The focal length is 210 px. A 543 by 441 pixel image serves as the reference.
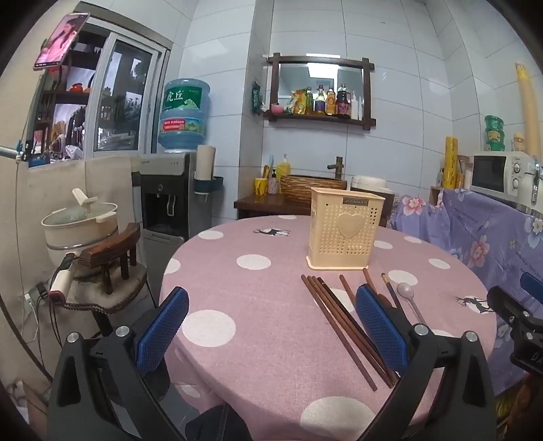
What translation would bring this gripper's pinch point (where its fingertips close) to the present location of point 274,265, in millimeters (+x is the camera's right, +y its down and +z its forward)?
(5, 42, 289)

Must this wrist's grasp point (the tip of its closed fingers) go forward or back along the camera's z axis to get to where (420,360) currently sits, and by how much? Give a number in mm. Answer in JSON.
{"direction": "back", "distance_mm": 86}

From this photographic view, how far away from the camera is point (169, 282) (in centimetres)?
32.3

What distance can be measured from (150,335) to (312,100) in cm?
147.6

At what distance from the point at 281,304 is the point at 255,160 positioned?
1166 mm

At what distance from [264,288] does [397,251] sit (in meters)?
0.411

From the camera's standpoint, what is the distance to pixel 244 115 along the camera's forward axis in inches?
41.25

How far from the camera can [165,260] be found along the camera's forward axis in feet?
3.369

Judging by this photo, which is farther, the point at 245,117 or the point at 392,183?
the point at 392,183

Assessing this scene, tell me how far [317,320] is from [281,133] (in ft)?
4.484

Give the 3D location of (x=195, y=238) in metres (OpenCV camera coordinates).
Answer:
(-0.204, 0.029, 0.532)

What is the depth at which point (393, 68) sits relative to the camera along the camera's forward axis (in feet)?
3.315

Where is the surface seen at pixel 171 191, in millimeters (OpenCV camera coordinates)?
(-487, -174, 917)

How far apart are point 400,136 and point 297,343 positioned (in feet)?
4.969

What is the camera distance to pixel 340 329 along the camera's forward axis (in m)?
0.241

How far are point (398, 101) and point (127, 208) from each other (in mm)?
1868

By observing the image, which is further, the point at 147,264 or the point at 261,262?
the point at 147,264

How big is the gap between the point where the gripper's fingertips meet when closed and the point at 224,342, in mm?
142

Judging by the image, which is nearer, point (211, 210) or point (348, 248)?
point (348, 248)

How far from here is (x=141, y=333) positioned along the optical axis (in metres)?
0.061

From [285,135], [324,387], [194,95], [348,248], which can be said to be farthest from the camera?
[285,135]

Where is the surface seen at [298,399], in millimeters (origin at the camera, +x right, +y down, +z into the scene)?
(25, 161, 145)

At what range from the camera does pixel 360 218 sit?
0.373 m

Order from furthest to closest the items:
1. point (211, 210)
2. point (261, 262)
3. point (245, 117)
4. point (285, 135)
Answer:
point (285, 135)
point (211, 210)
point (245, 117)
point (261, 262)

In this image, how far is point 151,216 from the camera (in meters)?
1.002

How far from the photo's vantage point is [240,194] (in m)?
1.170

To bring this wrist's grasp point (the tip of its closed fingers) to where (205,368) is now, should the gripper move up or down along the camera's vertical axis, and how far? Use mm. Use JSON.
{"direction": "down", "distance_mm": 112}
